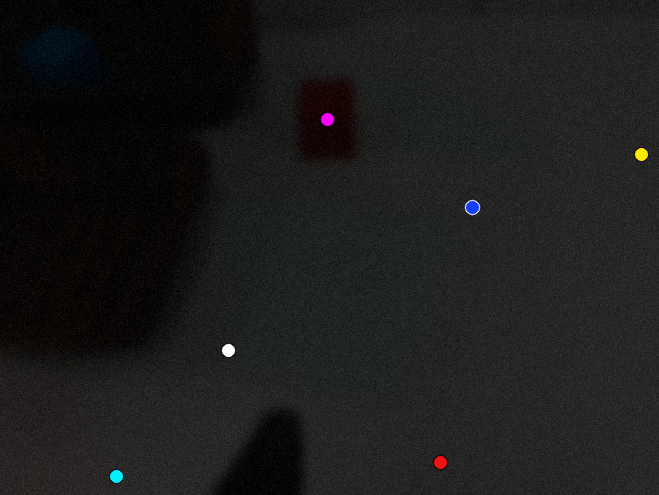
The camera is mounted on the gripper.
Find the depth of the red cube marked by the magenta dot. About 56 cm.
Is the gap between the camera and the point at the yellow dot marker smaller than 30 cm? No.
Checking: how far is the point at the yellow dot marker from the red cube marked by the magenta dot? About 27 cm.
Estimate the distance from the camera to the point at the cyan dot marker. About 41 cm.
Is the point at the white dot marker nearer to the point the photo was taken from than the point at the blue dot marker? Yes.
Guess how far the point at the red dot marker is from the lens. About 40 cm.
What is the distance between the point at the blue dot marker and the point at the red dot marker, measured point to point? About 22 cm.
